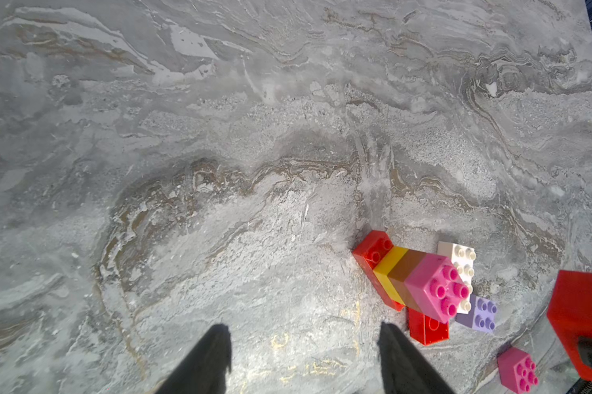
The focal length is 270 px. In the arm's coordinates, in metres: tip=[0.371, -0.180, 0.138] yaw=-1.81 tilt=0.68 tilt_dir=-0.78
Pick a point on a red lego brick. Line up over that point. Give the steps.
Red lego brick: pixel (429, 332)
Where the gripper would land: (245, 274)
Gap right in the image ≈ 0.172 m
Gap up in the image ≈ -0.061 m
Image right, in the arm's axes = (cos(yaw), sin(yaw)) = (cos(-1.81), sin(-1.81)) = (-0.237, -0.972)
Image up, in the arm's axes = (-sin(yaw), cos(yaw)) = (0.972, -0.237)
Move = gap right × image right + gap up × image up = 0.172 × (-0.237, -0.972) + (-0.061) × (0.972, -0.237) = (-0.100, -0.153) m
Target = tip + move = (0.371, -0.180) + (-0.100, -0.153) = (0.271, -0.333) m
Length of the move = √((-0.100)² + (-0.153)²) = 0.183 m
Already lined up (within 0.02 m)? 0.183 ≥ 0.02, so no
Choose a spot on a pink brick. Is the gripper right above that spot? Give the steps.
Pink brick: pixel (434, 284)
Where the gripper would land: (245, 274)
Gap right in the image ≈ 0.120 m
Gap up in the image ≈ -0.003 m
Image right, in the arm's axes = (cos(yaw), sin(yaw)) = (cos(-1.81), sin(-1.81)) = (-0.237, -0.972)
Image up, in the arm's axes = (-sin(yaw), cos(yaw)) = (0.972, -0.237)
Move = gap right × image right + gap up × image up = 0.120 × (-0.237, -0.972) + (-0.003) × (0.972, -0.237) = (-0.031, -0.116) m
Target = tip + move = (0.371, -0.180) + (-0.031, -0.116) = (0.340, -0.296) m
Length of the move = √((-0.031)² + (-0.116)²) = 0.120 m
Lined up (within 0.02 m)? 0.120 ≥ 0.02, so no
